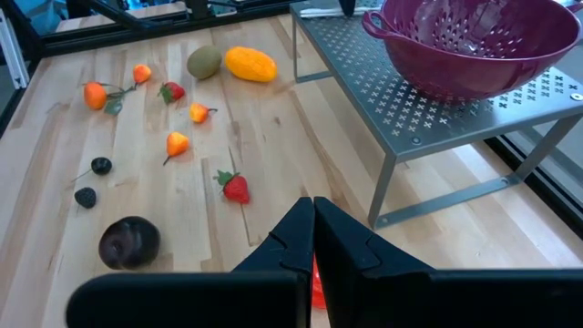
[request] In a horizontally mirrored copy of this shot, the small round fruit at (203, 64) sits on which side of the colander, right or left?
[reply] right
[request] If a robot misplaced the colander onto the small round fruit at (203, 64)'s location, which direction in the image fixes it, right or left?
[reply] right
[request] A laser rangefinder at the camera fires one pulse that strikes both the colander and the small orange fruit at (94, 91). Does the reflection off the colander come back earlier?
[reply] yes
